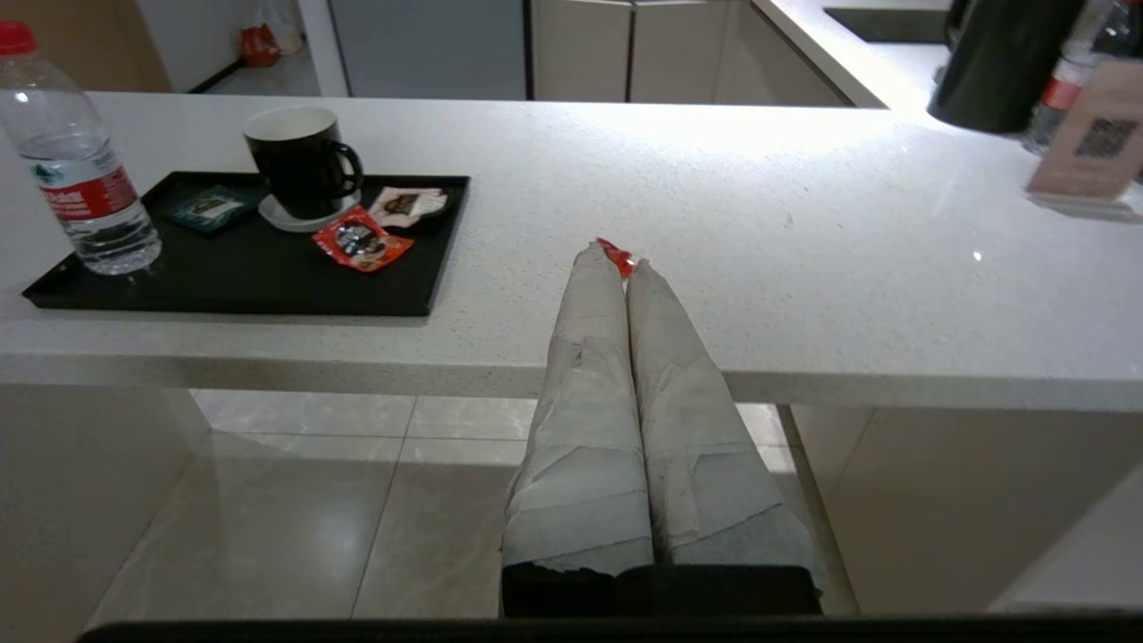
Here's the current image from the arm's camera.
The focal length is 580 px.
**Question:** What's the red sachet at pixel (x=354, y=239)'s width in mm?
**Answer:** 75 millimeters

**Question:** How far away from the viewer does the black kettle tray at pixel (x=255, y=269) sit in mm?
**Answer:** 548 millimeters

